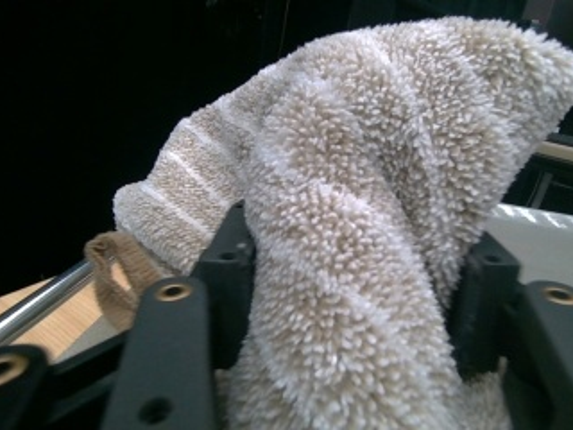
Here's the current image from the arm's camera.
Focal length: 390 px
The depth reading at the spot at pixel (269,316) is 0.08 meters.
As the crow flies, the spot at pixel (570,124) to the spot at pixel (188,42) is 1.39 meters.
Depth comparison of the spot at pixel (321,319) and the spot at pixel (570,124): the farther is the spot at pixel (570,124).
